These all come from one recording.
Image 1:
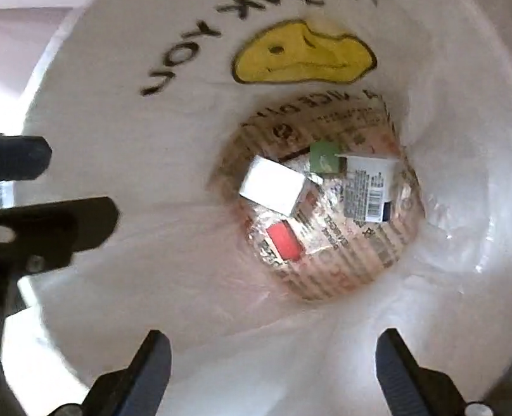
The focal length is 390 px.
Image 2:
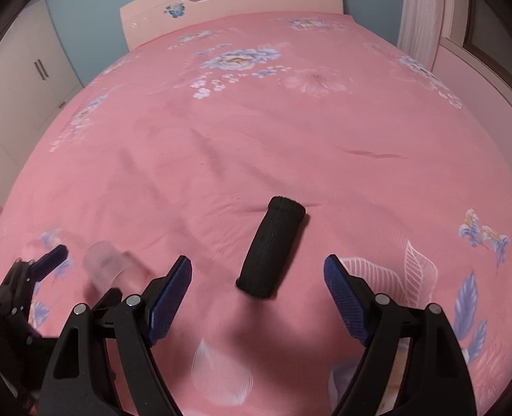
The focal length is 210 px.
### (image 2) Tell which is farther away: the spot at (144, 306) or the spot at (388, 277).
the spot at (388, 277)

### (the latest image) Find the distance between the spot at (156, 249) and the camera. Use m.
around 0.194 metres

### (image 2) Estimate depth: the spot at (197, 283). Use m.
around 0.172 metres

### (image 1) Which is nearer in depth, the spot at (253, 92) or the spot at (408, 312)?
the spot at (408, 312)

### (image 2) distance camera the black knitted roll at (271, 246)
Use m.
around 0.159 metres

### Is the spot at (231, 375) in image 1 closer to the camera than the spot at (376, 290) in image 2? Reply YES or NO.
NO

